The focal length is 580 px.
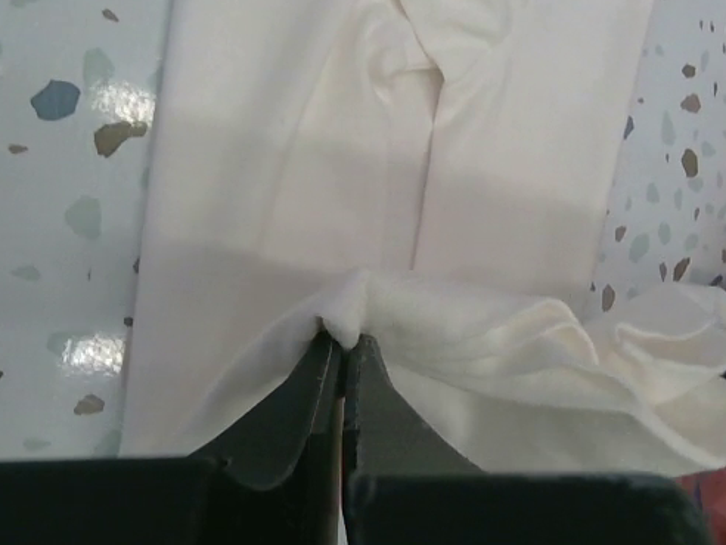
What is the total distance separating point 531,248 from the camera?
1.019ft

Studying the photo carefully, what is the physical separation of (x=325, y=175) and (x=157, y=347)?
3.83 inches

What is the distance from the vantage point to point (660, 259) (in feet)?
1.204

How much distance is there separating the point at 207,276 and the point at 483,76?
162mm

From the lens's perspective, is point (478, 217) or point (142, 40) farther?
point (478, 217)

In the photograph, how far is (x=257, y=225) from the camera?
9.27 inches

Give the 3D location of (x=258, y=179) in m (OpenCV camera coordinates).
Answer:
(-0.042, -0.038, 0.232)

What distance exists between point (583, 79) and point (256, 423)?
0.945 ft

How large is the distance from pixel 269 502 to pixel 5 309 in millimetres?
193

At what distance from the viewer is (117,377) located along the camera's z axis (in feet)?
0.722

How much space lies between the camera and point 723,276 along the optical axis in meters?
0.407

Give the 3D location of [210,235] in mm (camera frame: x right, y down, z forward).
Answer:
(-60, -15, 227)

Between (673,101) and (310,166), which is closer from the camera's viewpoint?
(310,166)

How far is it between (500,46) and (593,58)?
67 millimetres

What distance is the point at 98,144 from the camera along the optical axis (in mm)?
203

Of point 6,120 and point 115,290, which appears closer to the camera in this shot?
point 6,120

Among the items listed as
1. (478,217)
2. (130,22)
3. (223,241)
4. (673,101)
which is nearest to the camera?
(130,22)

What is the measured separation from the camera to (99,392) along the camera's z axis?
21.8cm

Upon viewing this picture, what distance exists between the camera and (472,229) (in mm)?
289

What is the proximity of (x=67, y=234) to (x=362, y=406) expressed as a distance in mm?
154

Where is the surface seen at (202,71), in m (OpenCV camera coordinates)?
(-0.060, -0.075, 0.214)

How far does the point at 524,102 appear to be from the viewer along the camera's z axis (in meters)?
0.291

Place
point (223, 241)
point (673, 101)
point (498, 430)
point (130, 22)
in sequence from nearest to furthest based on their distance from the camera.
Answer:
point (498, 430) → point (130, 22) → point (223, 241) → point (673, 101)
